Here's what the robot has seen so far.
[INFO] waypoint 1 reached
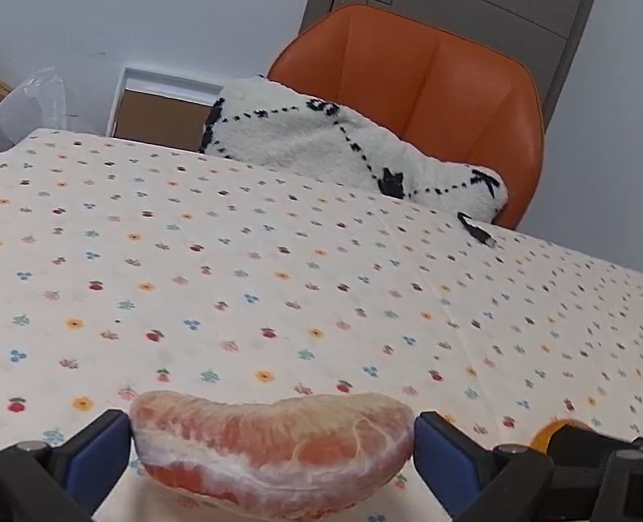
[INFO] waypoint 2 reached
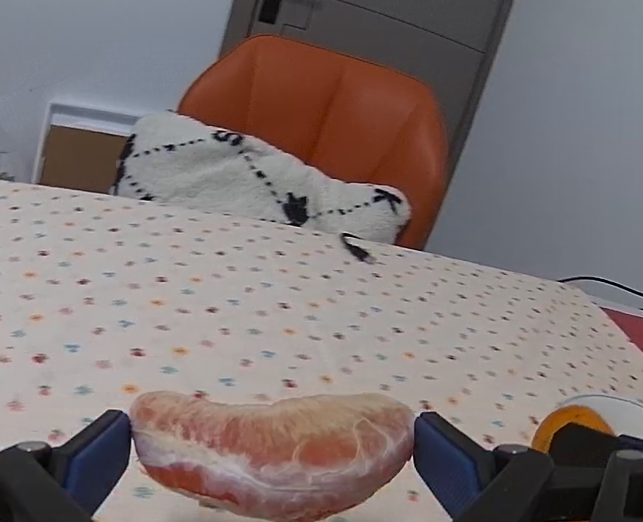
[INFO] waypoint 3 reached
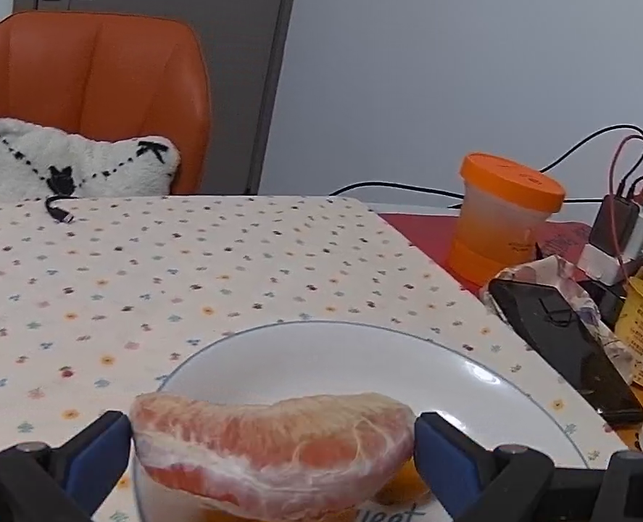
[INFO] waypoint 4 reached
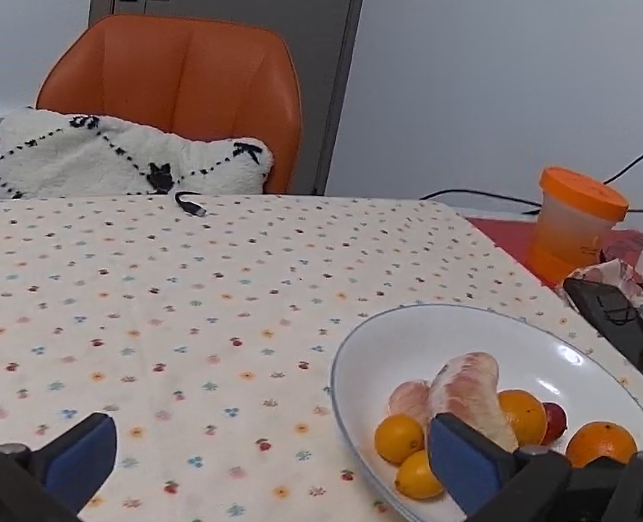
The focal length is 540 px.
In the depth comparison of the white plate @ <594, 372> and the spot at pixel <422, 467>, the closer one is the spot at pixel <422, 467>.
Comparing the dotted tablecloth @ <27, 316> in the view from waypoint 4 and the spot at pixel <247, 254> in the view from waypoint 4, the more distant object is the spot at pixel <247, 254> in the view from waypoint 4.
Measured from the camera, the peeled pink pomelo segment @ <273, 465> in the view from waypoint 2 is 4.6in away.
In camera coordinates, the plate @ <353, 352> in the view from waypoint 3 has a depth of 11.3in.
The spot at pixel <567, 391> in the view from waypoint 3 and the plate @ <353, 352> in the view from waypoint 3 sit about 6.1in from each other.
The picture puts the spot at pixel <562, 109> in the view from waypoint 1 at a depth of 64.2in.
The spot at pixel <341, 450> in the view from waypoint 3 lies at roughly 4.8in from the camera.
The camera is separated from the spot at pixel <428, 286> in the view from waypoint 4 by 18.2in.
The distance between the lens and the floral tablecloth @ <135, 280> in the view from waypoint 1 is 10.4in.
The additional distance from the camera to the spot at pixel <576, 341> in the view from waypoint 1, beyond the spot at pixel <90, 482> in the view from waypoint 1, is 9.6in.
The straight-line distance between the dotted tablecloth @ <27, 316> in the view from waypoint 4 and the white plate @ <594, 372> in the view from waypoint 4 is 14.8in.
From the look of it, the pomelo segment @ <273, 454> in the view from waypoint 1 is 4.7in from the camera.
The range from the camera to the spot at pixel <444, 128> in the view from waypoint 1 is 34.8in.
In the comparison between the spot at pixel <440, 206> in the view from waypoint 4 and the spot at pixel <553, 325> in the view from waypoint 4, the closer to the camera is the spot at pixel <553, 325> in the view from waypoint 4.
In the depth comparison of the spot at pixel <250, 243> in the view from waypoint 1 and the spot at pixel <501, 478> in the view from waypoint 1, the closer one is the spot at pixel <501, 478> in the view from waypoint 1.
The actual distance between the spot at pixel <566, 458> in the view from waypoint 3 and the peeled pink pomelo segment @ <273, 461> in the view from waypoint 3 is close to 7.2in.
